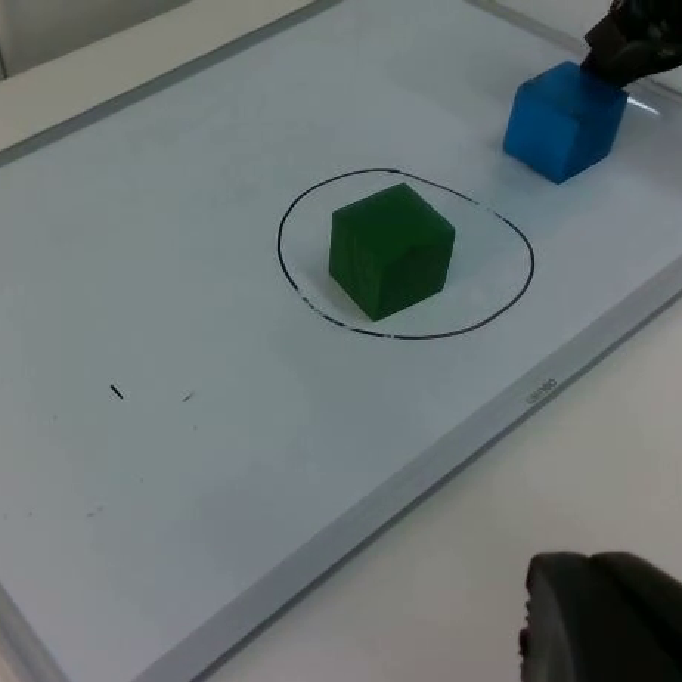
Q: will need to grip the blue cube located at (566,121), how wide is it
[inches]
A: 2.9 in
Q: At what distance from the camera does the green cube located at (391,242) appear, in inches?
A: 19.6 in
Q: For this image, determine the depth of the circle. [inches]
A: 21.9 in
